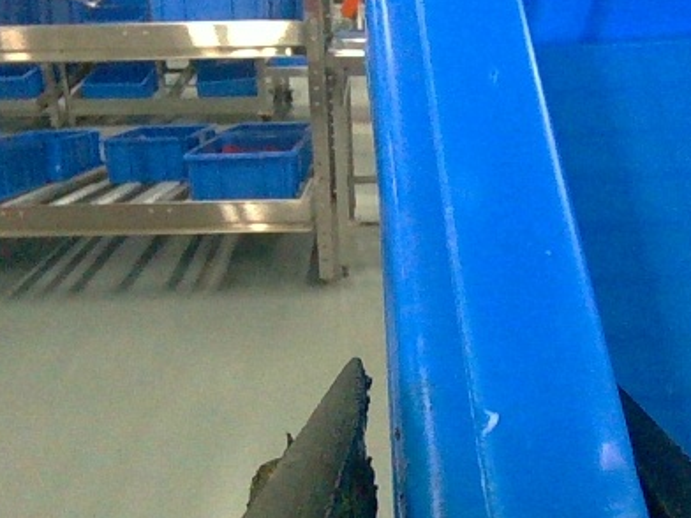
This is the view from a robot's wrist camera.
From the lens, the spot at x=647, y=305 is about 25 centimetres away.
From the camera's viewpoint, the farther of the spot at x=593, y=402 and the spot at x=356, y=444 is the spot at x=356, y=444.
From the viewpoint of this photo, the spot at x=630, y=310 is 25 centimetres away.
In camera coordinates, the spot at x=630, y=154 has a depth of 27 centimetres.
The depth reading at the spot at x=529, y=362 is 7 centimetres.
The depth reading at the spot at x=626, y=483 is 7 centimetres.
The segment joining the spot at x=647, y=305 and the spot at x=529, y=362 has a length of 19 centimetres.
